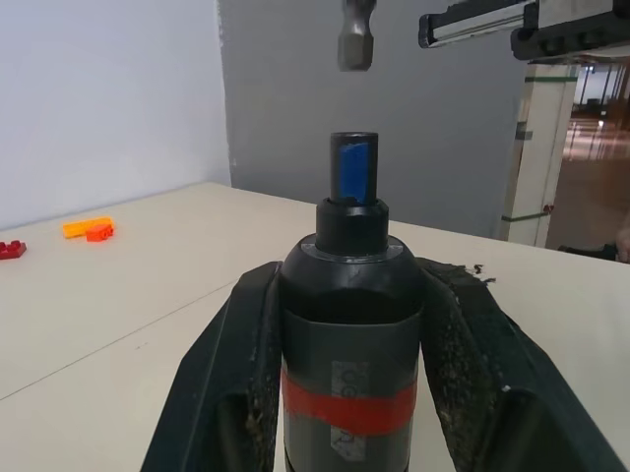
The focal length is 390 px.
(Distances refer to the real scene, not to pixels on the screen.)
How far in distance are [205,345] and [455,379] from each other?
4.5cm

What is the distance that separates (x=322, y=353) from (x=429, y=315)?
0.024m

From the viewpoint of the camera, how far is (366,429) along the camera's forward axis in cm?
8.4

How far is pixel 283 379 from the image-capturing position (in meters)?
0.095

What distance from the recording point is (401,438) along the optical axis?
0.090m

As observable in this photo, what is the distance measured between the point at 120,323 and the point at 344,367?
31.6 centimetres

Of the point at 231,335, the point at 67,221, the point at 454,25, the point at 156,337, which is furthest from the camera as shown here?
the point at 67,221

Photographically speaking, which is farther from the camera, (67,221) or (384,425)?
(67,221)

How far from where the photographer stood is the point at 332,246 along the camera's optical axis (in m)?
0.083

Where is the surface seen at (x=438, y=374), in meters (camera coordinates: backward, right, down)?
(-0.079, 0.025, 0.028)

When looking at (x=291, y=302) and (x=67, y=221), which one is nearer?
(x=291, y=302)

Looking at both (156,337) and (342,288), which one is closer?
(342,288)

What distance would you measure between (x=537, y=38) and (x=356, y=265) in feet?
0.312

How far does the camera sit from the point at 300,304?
81 millimetres

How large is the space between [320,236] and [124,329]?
30.4 centimetres

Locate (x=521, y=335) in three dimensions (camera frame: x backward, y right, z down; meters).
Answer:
(-0.065, 0.035, 0.016)

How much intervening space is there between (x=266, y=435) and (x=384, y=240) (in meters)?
0.045

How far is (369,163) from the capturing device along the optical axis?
0.260ft

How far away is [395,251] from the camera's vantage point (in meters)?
0.085

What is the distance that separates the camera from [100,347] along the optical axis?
0.306 metres

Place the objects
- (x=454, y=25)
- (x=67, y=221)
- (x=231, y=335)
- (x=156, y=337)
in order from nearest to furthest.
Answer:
(x=231, y=335) < (x=454, y=25) < (x=156, y=337) < (x=67, y=221)

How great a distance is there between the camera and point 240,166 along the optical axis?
90.3cm

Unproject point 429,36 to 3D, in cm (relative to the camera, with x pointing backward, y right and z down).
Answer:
(-15.6, 4.6, -8.2)
